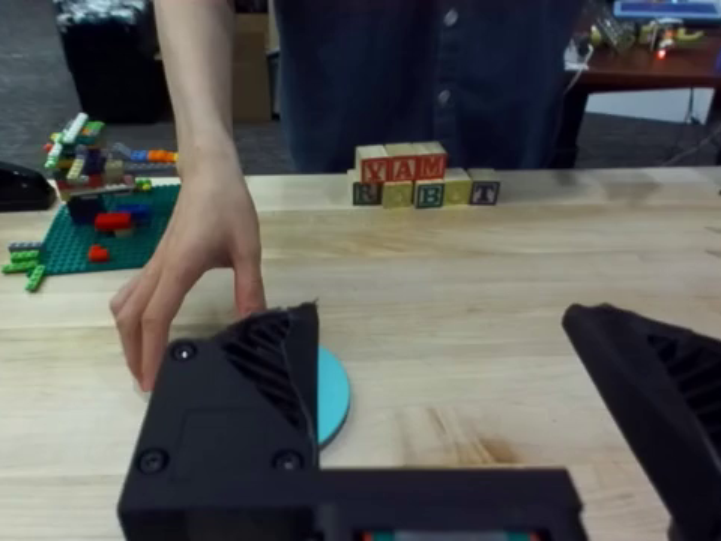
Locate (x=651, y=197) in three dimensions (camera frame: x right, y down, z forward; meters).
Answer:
(0.320, -0.080, 0.632)

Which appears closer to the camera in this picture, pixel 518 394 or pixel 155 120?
pixel 518 394

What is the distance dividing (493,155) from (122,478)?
0.572 m

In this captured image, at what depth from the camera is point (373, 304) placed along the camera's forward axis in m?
0.464

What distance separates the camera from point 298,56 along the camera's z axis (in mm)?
633

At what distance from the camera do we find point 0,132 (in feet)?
10.102

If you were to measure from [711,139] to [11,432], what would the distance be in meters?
3.245

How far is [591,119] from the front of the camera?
3268 mm

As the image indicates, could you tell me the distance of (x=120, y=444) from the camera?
34.0cm

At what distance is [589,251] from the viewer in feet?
1.773

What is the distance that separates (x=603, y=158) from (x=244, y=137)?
1891mm

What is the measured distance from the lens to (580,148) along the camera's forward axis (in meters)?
2.911

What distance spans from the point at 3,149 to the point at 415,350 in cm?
328.8

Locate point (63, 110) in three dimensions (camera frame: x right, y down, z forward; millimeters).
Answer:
(-1907, -1029, 3393)

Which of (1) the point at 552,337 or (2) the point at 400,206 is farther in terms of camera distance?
(2) the point at 400,206

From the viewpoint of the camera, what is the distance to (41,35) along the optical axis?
4.970 m

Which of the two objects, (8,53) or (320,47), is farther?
(8,53)

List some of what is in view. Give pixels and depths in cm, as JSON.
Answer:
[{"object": "turquoise plate", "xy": [334, 398], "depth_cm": 36.9}, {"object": "green building-brick baseplate", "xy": [95, 238], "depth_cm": 52.6}]
